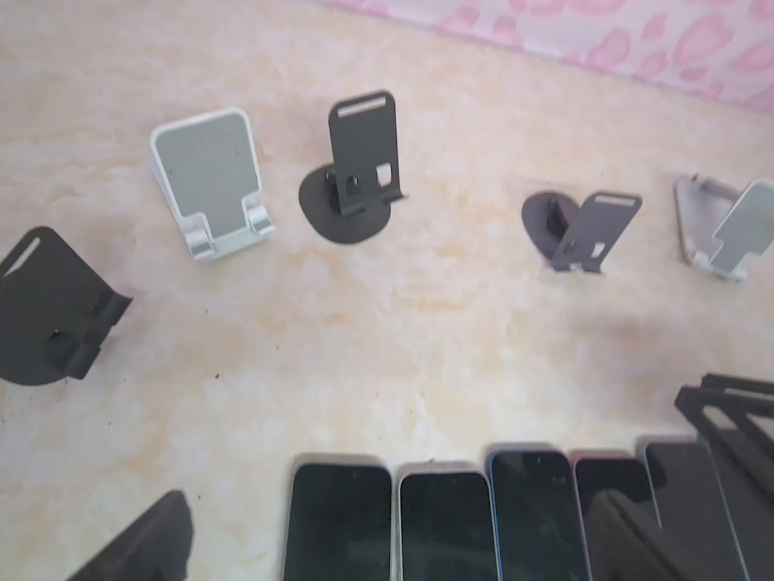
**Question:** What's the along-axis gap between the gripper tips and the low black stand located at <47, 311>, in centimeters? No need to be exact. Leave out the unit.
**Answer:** 15

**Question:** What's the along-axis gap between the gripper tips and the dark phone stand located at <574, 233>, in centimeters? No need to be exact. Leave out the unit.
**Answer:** 30

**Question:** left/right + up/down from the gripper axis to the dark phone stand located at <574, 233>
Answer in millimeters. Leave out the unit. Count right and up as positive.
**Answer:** (178, -55)

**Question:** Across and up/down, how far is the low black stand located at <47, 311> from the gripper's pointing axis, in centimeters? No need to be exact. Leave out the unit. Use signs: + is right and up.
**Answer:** (-20, -4)

